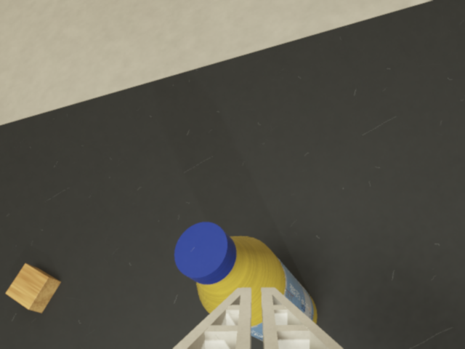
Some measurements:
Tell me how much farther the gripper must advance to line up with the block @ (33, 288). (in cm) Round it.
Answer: 27 centimetres
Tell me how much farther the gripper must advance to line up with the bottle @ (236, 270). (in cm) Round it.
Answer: 7 centimetres
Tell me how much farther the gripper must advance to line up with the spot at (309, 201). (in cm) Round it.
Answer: 25 centimetres
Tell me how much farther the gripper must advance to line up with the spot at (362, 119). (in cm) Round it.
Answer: 28 centimetres
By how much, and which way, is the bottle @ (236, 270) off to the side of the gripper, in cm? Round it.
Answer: 1 centimetre left
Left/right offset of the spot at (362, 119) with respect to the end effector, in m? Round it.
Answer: 0.11 metres right
